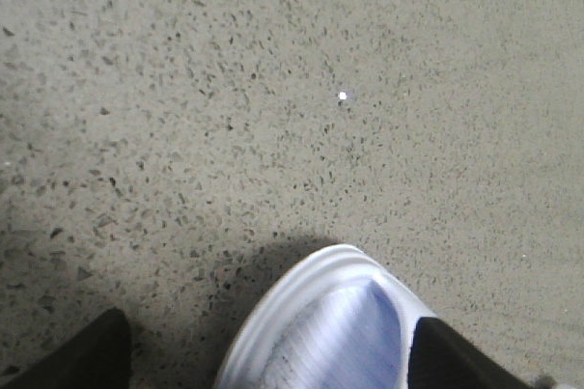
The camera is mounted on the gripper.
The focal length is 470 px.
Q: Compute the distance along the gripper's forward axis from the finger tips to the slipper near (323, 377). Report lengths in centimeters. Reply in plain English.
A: In the pointing direction, the distance still to close between the jaws and the slipper near (323, 377) is 3.7 centimetres.
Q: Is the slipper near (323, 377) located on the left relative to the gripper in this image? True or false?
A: False.
